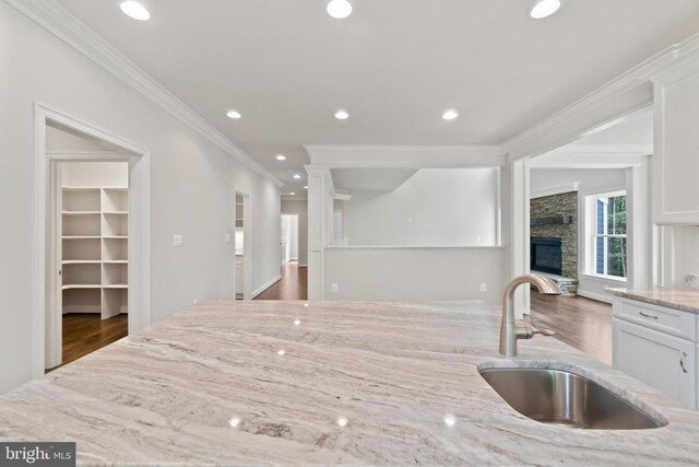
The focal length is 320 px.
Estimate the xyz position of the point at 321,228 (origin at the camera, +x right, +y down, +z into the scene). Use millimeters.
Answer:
(-407, -80, 4625)

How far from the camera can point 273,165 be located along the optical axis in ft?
19.3

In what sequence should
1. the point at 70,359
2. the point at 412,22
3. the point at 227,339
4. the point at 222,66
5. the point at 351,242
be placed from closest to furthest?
1. the point at 227,339
2. the point at 412,22
3. the point at 222,66
4. the point at 70,359
5. the point at 351,242

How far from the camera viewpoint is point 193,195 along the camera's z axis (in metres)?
3.51

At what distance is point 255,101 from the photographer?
9.86 ft

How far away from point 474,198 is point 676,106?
521 centimetres

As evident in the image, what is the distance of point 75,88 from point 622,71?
386 centimetres

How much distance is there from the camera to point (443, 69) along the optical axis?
2412mm

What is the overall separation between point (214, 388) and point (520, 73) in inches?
114

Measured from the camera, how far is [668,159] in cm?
213

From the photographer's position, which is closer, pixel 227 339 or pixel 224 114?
pixel 227 339

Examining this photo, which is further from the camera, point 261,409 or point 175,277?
point 175,277

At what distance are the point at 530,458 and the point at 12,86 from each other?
2.54 meters

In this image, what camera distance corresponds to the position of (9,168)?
1.59 m

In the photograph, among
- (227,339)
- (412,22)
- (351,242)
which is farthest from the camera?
(351,242)

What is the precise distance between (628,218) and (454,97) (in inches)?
155

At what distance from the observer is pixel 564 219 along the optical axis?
20.6 feet

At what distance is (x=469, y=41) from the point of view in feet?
6.73

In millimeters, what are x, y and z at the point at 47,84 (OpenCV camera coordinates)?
(-1714, -843, 1795)

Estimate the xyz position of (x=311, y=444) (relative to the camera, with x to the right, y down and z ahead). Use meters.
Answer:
(-0.07, 0.39, 0.59)

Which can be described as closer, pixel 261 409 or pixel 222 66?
pixel 261 409

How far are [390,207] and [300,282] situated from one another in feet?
9.55

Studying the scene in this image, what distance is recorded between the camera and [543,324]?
13.8 ft
